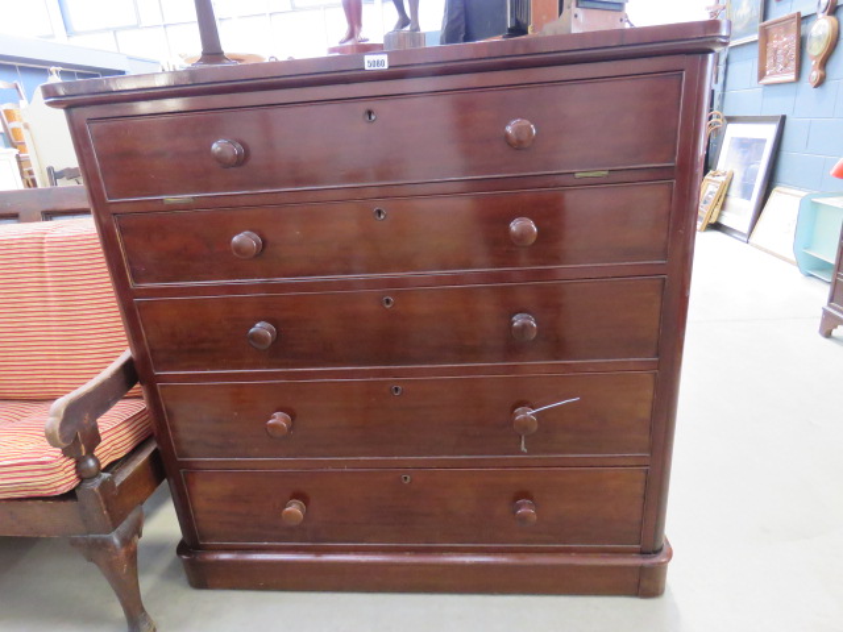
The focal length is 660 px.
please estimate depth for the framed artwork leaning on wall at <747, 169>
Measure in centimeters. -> 434.4 cm
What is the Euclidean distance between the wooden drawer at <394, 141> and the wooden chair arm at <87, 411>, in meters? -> 0.813 m
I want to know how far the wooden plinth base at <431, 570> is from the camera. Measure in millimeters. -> 1536 mm
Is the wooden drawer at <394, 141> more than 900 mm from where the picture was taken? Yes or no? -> yes
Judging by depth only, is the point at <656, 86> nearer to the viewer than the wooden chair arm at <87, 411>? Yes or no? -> yes
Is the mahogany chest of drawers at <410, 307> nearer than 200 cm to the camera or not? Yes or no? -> yes
